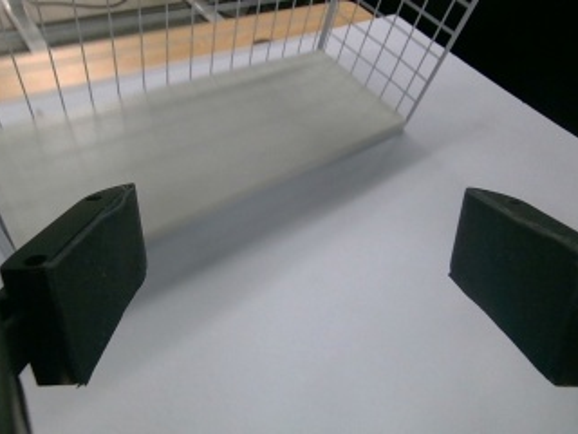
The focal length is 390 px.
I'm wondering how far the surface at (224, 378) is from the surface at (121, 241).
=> 7.2 in.
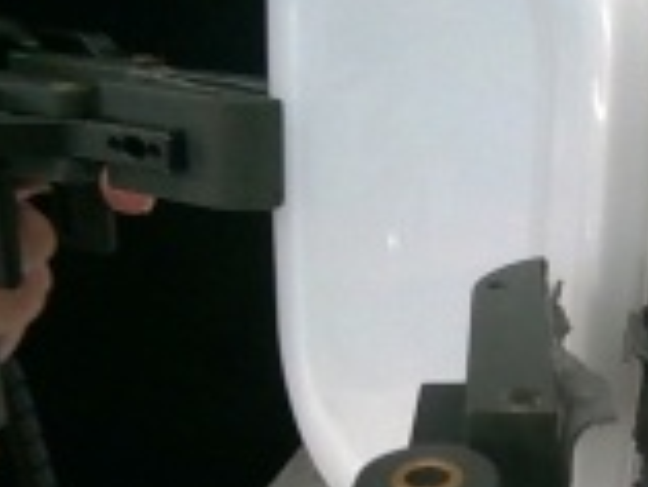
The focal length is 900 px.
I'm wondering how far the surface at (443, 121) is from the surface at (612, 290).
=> 2.2 in.
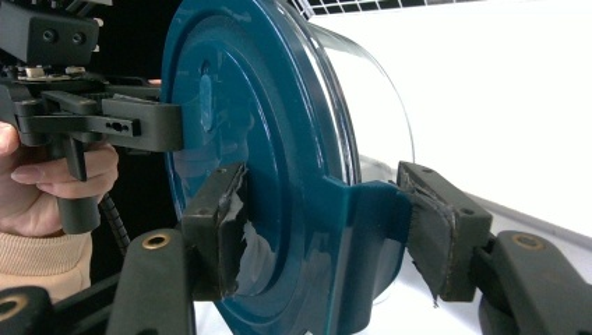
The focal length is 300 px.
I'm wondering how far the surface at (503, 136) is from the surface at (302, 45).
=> 14.4 in.
